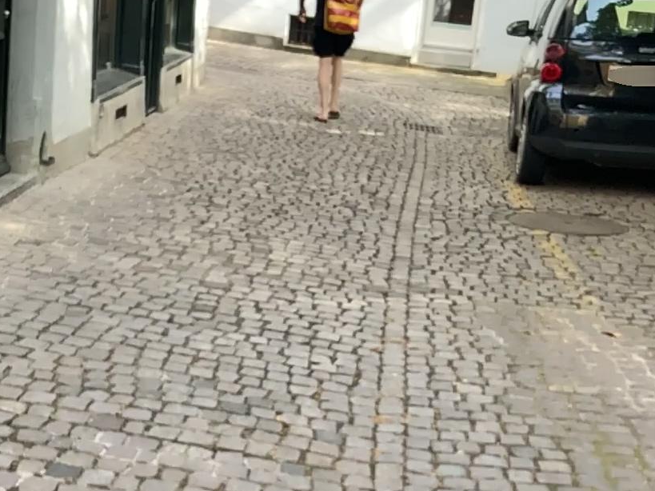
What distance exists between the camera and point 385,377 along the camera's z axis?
15.3 feet

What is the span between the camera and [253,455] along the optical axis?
3732mm

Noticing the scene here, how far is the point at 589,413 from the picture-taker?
4.47 m

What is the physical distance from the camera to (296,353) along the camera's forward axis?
4.78 meters

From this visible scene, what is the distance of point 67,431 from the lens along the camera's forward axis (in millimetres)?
3704
